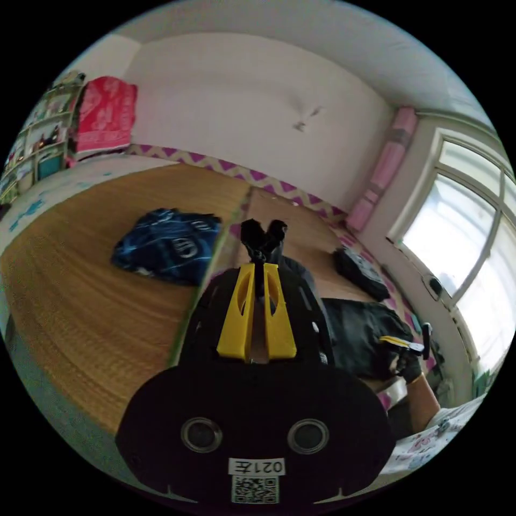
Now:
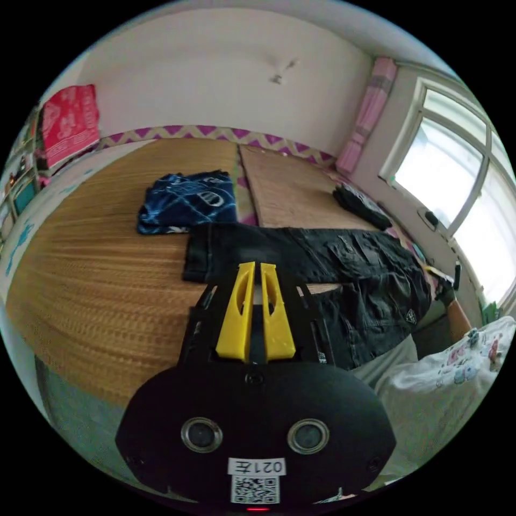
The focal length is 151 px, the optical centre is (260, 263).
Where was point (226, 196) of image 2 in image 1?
[200, 248]
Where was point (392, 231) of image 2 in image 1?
[391, 301]
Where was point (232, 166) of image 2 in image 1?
[234, 210]
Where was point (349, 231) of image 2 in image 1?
[337, 300]
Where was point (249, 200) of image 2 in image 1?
[232, 253]
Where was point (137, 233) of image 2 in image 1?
[110, 263]
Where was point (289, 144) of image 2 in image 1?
[302, 195]
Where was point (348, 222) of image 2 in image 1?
[338, 291]
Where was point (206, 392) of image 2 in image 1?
on the gripper
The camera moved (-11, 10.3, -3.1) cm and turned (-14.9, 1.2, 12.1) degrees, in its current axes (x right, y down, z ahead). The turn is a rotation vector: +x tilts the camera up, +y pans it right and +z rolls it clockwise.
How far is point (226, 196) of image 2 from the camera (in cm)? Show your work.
Same point in image 1: (200, 248)
Lens distortion: small
Corrected for the turn = (200, 248) rotated by (14.9, -1.2, -12.1) degrees = (187, 221)
Disparity in x = 187 − 226 = -39 px
Pixels from centre = 187 − 260 = -73 px
Depth = (focal length × move right − pixels from centre × move ahead) / disparity = (151 × (-11) − (-73) × (-3.1)) / (-39) = (-1661 − 226.3) / (-39) = -1887.3 / (-39) = 48.4 cm
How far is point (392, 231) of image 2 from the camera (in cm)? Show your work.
Same point in image 1: (391, 301)
Lens distortion: too large to triangulate
Depth ≈ 105.0 cm
